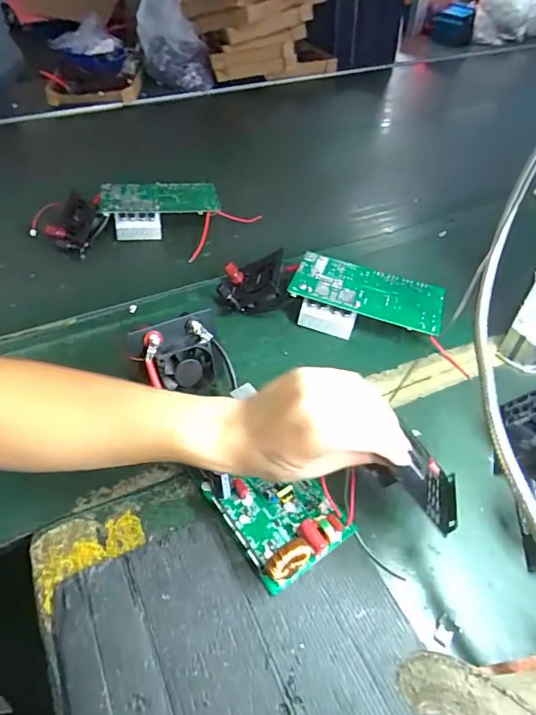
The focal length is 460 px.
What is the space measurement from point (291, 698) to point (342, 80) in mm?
1473

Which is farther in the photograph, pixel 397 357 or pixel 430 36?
pixel 430 36

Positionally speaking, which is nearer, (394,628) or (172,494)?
(394,628)

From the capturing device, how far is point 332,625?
37.5 centimetres

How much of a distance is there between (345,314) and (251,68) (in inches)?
38.77

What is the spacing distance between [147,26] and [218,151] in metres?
0.376

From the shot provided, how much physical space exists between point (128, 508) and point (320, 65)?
135.5 cm

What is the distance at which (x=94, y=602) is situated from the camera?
1.256 feet

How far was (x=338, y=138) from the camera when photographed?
47.35 inches

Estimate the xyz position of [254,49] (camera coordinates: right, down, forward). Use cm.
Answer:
(-3.5, -79.7, 120.0)

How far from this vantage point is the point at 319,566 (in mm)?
406

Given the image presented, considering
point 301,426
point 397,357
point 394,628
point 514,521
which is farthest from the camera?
point 397,357

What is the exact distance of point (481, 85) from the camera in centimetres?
123.9

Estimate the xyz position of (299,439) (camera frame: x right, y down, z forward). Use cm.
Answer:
(2.1, 5.5, 31.1)

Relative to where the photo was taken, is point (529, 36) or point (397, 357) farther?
point (529, 36)

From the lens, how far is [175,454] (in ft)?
1.140

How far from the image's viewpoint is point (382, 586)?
398mm

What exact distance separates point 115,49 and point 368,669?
1.547m

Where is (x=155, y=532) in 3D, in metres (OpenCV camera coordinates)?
(-0.104, 0.162, 0.428)

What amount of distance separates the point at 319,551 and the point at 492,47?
1.711 m

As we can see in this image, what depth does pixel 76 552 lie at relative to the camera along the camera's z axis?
1.361ft

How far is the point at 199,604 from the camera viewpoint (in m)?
0.386

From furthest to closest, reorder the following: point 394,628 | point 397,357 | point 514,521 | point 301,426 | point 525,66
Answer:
1. point 525,66
2. point 397,357
3. point 514,521
4. point 394,628
5. point 301,426
